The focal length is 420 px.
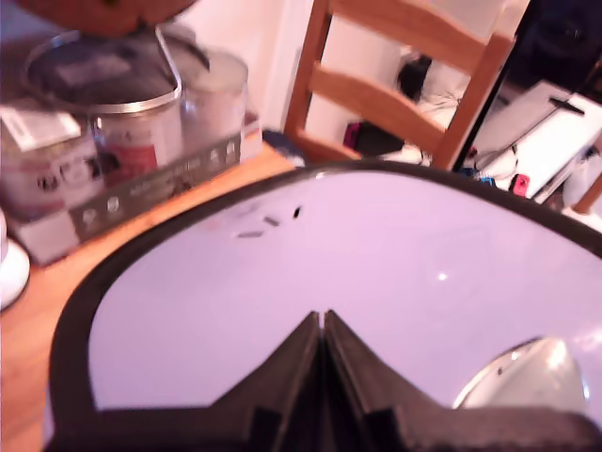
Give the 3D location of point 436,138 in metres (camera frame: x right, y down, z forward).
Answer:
(0.233, -0.150, 0.749)

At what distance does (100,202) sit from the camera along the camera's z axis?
46.6cm

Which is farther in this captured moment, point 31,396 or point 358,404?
point 31,396

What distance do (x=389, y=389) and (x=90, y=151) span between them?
0.433 meters

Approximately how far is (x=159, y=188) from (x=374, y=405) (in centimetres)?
48.7

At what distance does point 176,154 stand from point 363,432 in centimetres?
48.5

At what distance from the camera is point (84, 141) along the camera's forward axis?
424 mm

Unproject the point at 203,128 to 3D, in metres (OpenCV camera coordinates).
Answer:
(-0.125, -0.120, 0.532)

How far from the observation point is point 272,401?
0.081 metres

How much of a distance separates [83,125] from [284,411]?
0.434 m

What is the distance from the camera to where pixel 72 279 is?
436mm

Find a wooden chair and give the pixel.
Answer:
(405,74)

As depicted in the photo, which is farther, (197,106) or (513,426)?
(197,106)

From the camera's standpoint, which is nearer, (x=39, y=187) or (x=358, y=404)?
(x=358, y=404)

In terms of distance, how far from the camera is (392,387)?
8.5 centimetres

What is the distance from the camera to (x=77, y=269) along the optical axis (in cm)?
44.6

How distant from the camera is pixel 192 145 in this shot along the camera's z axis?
52.9cm

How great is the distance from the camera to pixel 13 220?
422 millimetres
